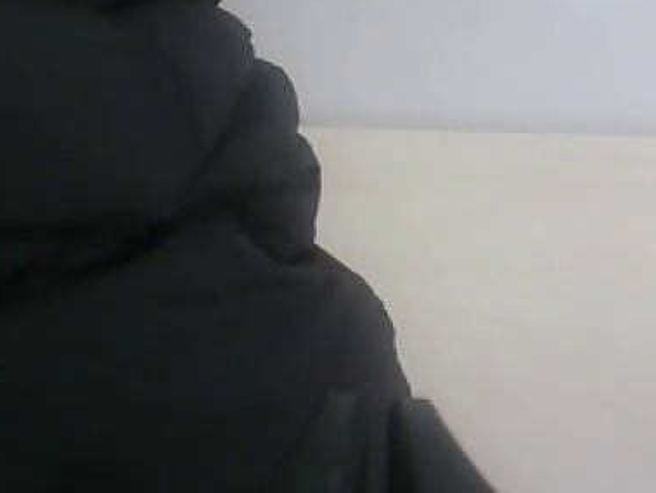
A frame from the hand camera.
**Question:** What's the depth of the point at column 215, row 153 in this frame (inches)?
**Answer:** around 6.9 in

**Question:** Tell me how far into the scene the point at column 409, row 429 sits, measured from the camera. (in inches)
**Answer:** around 4.0 in

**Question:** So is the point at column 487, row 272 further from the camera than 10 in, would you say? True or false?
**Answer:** true

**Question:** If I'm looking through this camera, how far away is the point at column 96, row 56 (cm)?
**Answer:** around 15.6 cm

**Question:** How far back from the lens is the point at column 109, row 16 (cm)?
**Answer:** around 16.7 cm

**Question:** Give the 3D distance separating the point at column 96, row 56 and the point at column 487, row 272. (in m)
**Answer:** around 0.384 m

